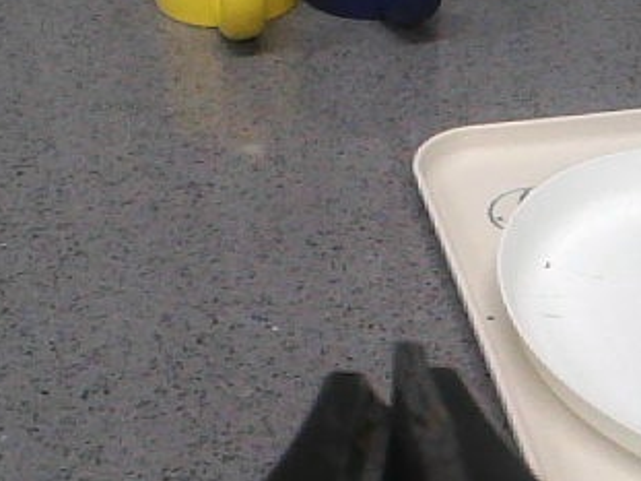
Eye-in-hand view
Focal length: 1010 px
In this image, the depth of the point at (534, 149) is roughly 18.5 inches.
Looking at the point at (223, 329) and the point at (421, 110), the one further back is the point at (421, 110).
The distance from the camera to the point at (501, 199) is 17.3 inches.
The point at (308, 100) is at a depth of 20.4 inches.
From the lens, the point at (516, 124) is about 18.3 inches away.
